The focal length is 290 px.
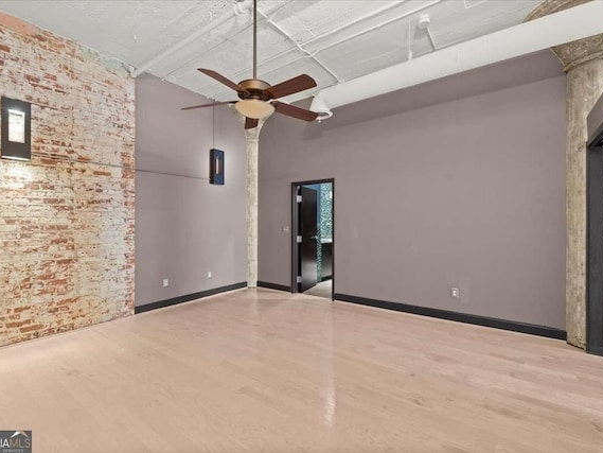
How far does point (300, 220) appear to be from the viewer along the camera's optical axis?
6.13 m

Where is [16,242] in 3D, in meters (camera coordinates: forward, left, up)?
(3.49, 3.36, -0.19)

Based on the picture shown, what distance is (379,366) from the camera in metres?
2.91

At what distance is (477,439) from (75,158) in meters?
5.20

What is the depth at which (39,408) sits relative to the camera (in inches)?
88.4

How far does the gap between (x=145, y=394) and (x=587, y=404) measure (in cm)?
351

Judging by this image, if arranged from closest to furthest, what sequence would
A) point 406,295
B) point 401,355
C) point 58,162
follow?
1. point 401,355
2. point 58,162
3. point 406,295

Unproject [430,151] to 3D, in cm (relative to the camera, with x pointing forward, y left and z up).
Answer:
(442, -195, 113)

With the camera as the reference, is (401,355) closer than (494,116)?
Yes

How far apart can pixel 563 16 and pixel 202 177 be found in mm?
5298

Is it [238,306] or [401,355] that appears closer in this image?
[401,355]

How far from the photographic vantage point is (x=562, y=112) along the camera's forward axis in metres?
3.50

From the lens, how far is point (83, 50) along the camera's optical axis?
405cm

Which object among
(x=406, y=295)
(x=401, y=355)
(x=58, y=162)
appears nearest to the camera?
(x=401, y=355)

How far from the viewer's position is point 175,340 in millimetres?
3605

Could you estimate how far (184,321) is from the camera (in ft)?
14.1

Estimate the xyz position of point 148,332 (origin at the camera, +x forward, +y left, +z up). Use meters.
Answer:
(3.87, 2.00, -1.39)

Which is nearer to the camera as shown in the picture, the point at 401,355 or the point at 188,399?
the point at 188,399

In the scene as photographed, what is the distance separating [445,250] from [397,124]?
210cm

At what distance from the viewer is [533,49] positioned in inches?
117

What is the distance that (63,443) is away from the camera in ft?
6.19

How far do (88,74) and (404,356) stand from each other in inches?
214

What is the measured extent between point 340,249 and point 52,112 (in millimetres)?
4605
